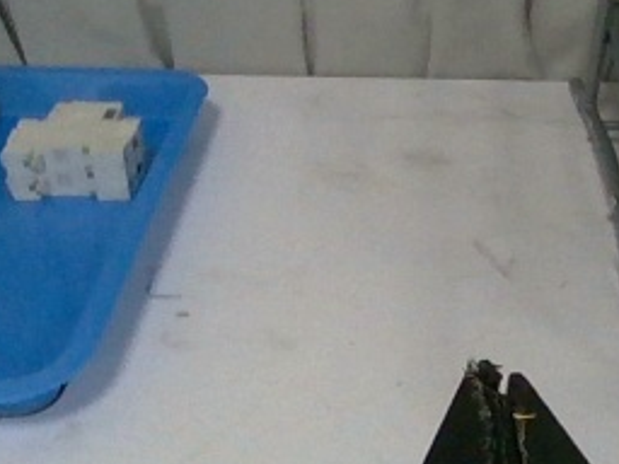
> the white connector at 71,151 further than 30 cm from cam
Yes.
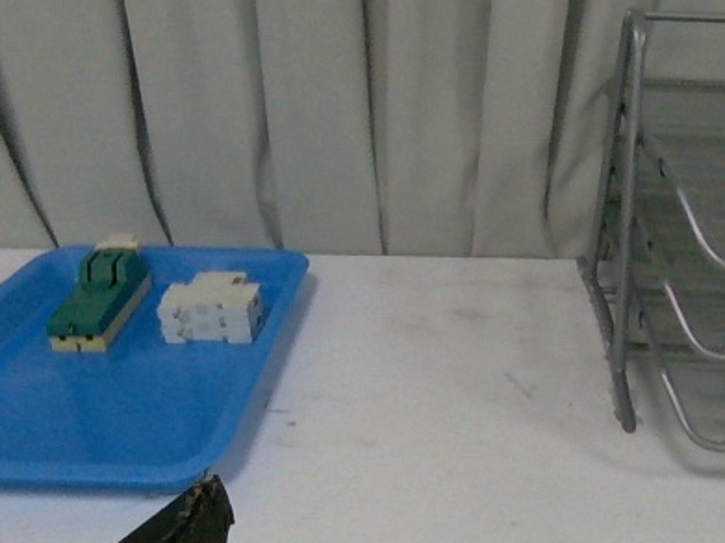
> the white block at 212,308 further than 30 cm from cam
Yes.
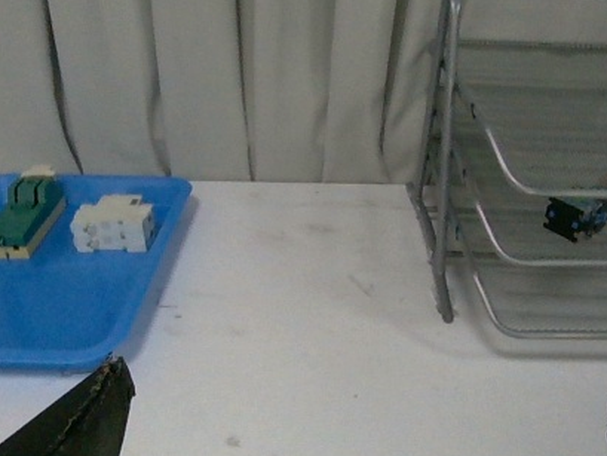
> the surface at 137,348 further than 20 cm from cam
Yes.
